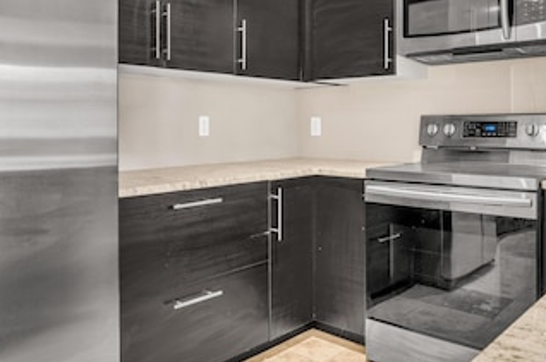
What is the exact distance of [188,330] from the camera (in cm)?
225

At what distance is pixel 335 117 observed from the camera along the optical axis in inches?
130

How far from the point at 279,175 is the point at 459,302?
3.16 ft

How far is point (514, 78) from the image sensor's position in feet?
8.50

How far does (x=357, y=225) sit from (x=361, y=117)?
82 centimetres

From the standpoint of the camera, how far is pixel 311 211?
277 cm

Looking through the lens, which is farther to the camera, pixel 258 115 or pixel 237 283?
pixel 258 115

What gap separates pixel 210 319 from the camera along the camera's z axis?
92.1 inches

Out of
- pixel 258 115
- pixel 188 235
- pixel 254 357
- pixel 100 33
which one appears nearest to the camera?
pixel 100 33

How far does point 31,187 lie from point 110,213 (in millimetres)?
270

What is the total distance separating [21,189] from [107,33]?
519mm

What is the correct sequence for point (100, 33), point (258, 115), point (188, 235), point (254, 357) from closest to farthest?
point (100, 33), point (188, 235), point (254, 357), point (258, 115)

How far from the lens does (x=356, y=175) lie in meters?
2.56

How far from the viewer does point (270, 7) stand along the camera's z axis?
2716 millimetres

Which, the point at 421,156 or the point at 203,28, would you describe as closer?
the point at 203,28

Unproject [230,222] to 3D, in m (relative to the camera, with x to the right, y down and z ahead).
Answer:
(-0.18, 0.17, 2.38)

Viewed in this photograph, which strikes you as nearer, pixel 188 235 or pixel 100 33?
pixel 100 33

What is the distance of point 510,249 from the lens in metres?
2.13

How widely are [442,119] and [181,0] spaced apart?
4.80ft

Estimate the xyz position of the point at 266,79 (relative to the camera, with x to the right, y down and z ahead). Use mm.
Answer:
(-32, -544, 2811)

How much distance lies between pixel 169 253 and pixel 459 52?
158 centimetres

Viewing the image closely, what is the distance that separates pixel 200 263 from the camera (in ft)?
7.43

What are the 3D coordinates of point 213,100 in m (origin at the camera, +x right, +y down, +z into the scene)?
(-0.33, -0.46, 2.96)
